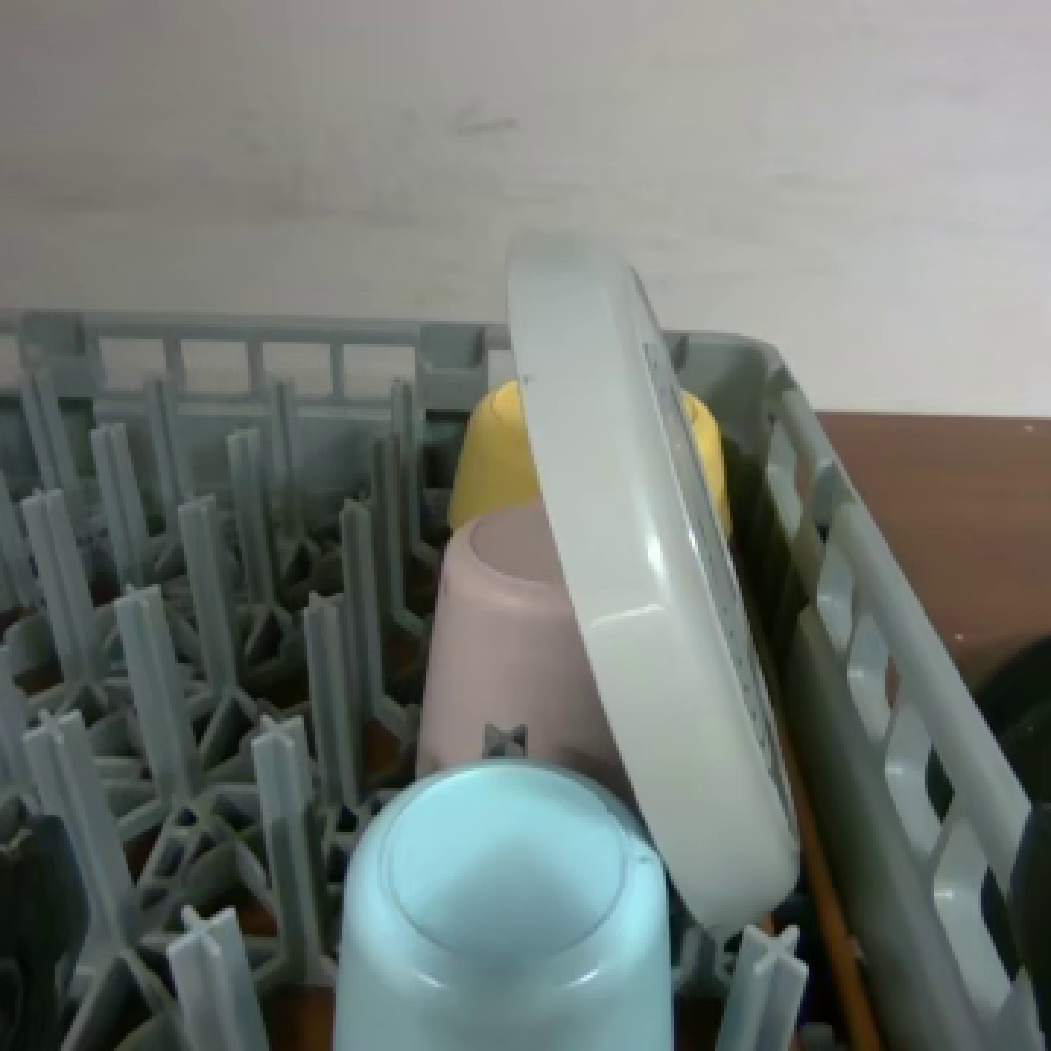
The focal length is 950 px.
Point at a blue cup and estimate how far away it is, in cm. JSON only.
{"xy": [503, 953], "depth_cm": 15.4}
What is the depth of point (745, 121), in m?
0.540
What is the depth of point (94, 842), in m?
0.233
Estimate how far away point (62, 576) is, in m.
0.322
